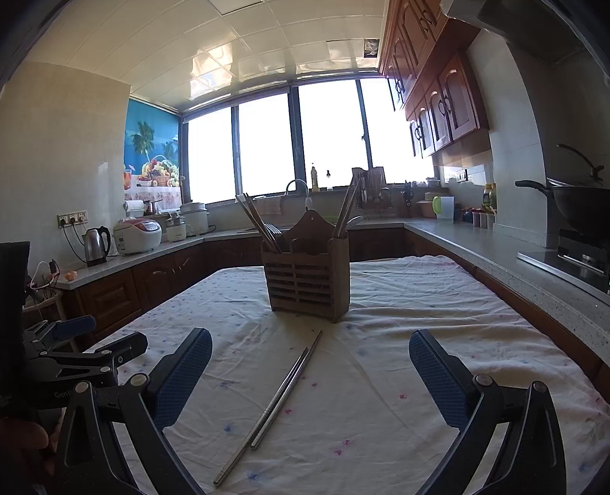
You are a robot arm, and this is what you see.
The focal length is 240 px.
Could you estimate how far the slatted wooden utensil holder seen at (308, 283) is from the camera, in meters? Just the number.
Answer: 0.39
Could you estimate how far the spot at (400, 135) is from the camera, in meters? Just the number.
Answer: 1.92
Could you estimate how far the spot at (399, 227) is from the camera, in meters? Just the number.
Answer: 1.38
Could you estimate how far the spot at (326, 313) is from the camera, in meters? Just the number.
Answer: 0.38
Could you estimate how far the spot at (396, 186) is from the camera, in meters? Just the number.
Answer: 1.76
